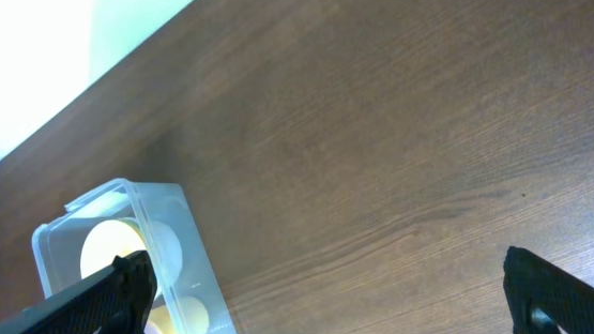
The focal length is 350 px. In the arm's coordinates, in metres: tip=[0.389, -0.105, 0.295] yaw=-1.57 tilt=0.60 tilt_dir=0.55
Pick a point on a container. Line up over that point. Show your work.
Container: pixel (147, 206)
Where the gripper would land: (415, 195)
Error right in the image ≈ -0.303 m
Error up in the image ≈ -0.018 m
Image right, in the arm's axes = (cos(yaw), sin(yaw)) = (cos(-1.57), sin(-1.57)) = (0.001, -1.000)
Image up, in the arm's axes = (-sin(yaw), cos(yaw)) = (1.000, 0.001)
Move = error right · image right + error up · image up = -0.303 · (0.001, -1.000) + (-0.018) · (1.000, 0.001) = (-0.018, 0.303) m
New position = tip + move = (0.389, -0.105) + (-0.018, 0.303) = (0.371, 0.198) m
Length of the move = √((-0.018)² + 0.303²) = 0.304 m
Already lined up (within 0.02 m)? 0.304 ≥ 0.02, so no
